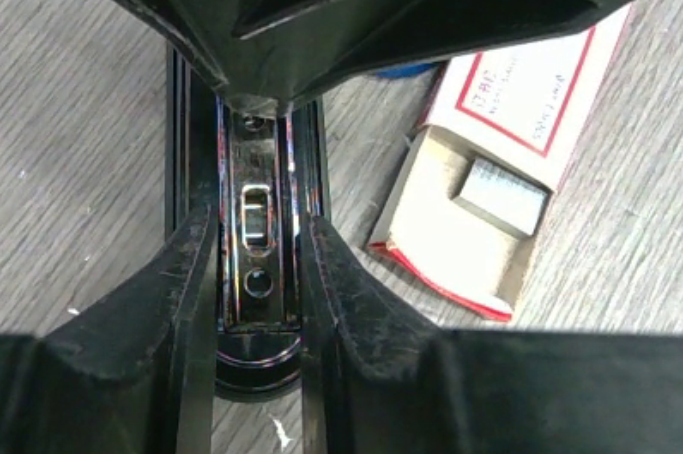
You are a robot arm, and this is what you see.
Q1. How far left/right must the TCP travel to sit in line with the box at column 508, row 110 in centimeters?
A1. Right 6.2 cm

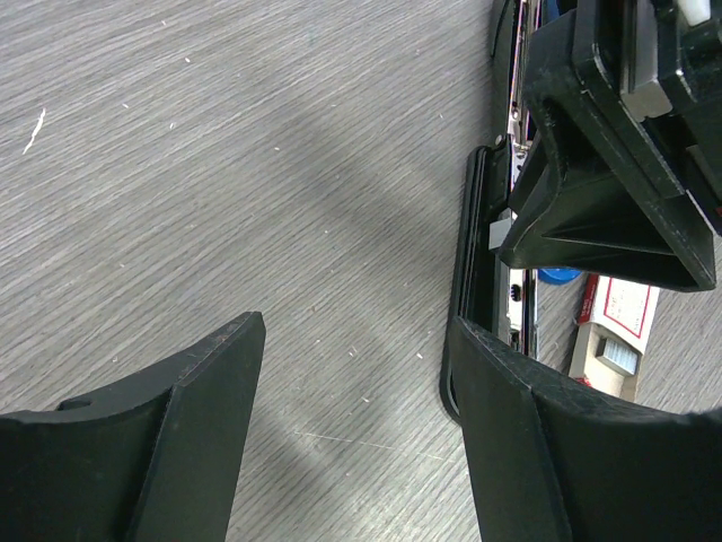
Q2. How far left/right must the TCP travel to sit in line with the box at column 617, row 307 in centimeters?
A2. Right 14.0 cm

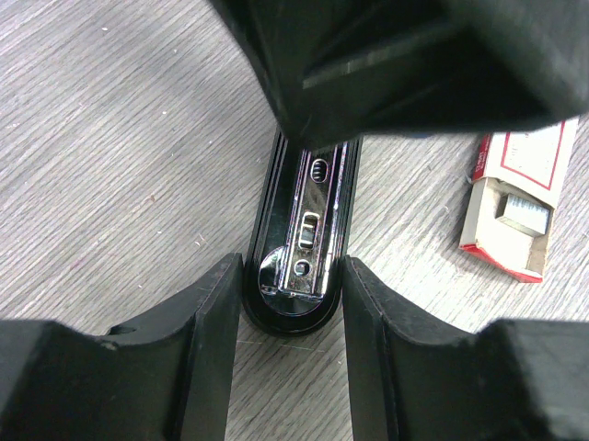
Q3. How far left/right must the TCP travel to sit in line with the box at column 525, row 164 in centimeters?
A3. Right 10.4 cm

